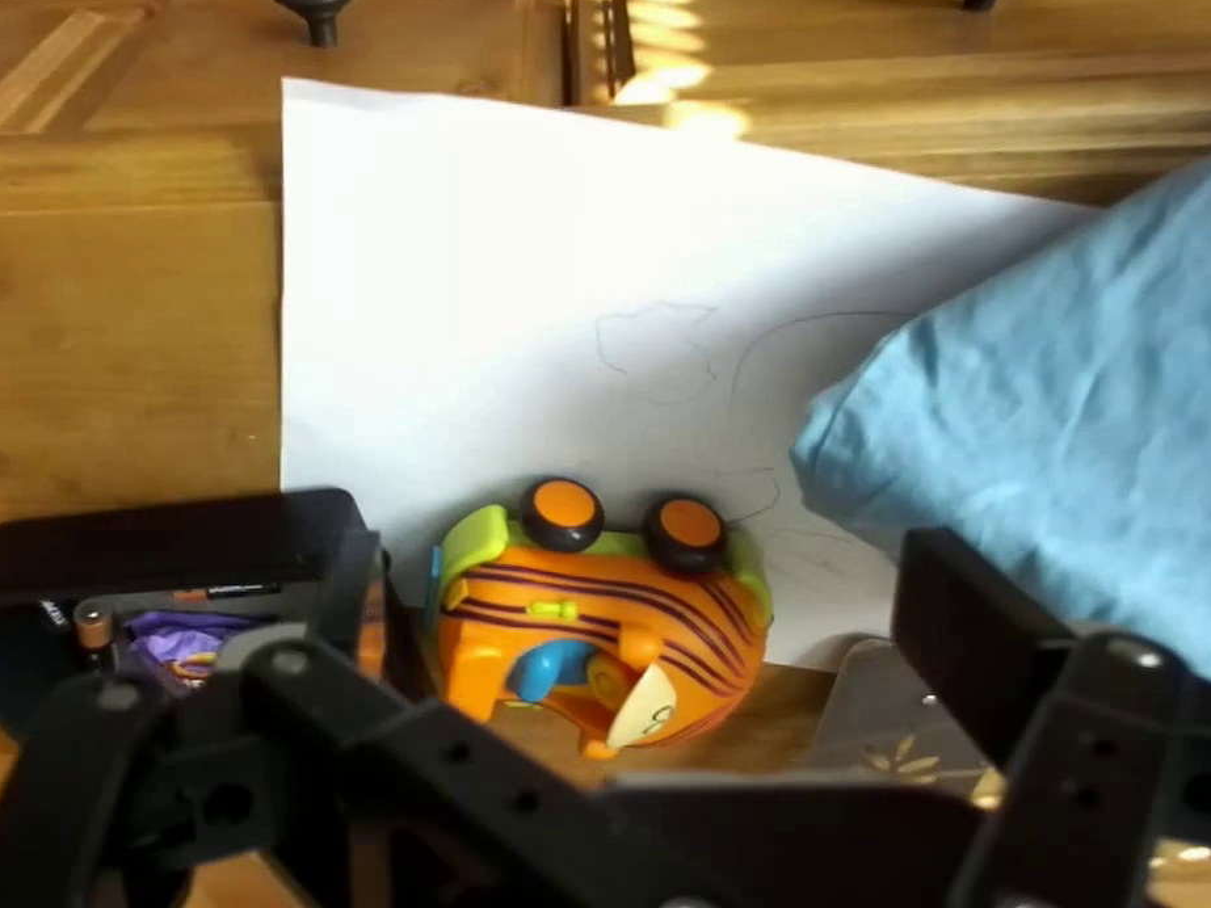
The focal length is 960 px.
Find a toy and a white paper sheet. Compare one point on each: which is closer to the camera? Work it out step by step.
Toy: pixel (601, 623), depth ≈ 31.2 cm
White paper sheet: pixel (591, 289), depth ≈ 28.2 cm
Comparison: 28.2 < 31.2
Closer to the camera: white paper sheet
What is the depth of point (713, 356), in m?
0.294
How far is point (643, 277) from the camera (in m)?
0.277
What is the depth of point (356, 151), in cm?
25.8
